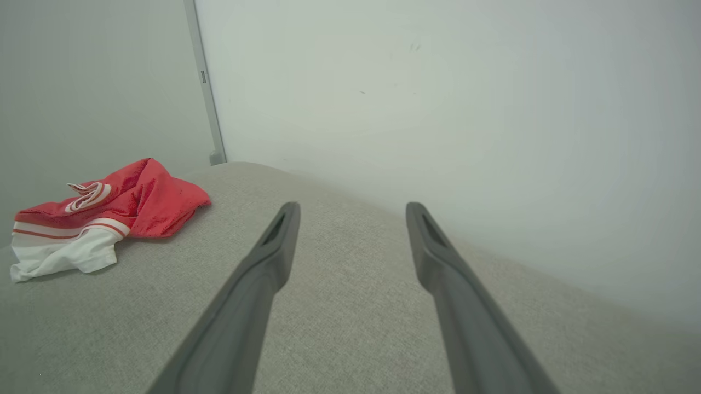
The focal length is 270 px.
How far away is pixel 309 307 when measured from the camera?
274 mm

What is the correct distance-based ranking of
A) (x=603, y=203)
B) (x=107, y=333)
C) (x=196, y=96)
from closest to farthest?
(x=107, y=333) < (x=603, y=203) < (x=196, y=96)

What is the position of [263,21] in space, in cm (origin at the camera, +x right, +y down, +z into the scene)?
(-21.3, -43.6, 66.5)

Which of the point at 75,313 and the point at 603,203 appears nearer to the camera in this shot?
the point at 75,313

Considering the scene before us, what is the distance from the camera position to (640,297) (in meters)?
0.41

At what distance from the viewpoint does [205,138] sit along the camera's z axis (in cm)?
95.7

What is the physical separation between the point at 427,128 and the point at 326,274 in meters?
0.35

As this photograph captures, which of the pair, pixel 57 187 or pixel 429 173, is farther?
pixel 57 187

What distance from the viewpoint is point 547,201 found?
44.5 cm

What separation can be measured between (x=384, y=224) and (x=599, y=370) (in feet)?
0.94

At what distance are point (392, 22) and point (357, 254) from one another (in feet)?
1.39

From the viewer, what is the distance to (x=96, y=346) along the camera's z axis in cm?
23.7

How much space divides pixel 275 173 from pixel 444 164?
1.175 ft

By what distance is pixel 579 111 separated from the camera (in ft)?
1.24

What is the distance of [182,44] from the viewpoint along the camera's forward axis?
801mm

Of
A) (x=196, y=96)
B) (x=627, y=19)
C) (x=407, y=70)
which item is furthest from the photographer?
(x=196, y=96)

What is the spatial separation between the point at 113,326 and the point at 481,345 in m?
0.34

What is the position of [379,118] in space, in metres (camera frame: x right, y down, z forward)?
(0.066, -0.162, 0.575)

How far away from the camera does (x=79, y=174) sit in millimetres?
723

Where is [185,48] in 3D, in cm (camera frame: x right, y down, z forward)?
(-50.3, -44.9, 80.9)

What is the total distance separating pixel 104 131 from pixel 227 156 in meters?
0.37

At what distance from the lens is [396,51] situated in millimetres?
502

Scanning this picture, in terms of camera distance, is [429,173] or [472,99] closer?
[472,99]
